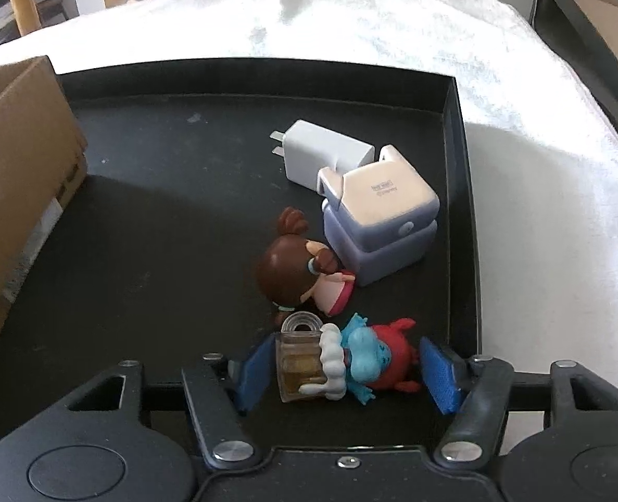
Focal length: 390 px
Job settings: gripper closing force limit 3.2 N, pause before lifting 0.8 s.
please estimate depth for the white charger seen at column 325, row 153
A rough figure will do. approx. 0.20 metres
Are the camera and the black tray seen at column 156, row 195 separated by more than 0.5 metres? no
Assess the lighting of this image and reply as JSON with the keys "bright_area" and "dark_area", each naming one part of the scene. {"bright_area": "pale covering under the tray", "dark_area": "inside of the tray"}
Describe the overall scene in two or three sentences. A black gripper with blue pads reaches over a dark, shallow tray holding a few small toys and household items. The tray rests on a pale, wrinkled covering, and part of a cardboard box shows at the left.
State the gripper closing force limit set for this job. The gripper closing force limit is 3.2 N.
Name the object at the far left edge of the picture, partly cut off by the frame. A cardboard box
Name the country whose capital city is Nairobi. Nairobi is the capital city of Kenya.
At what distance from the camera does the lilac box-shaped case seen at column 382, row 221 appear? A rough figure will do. approx. 0.16 metres
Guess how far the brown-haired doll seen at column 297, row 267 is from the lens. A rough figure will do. approx. 0.16 metres
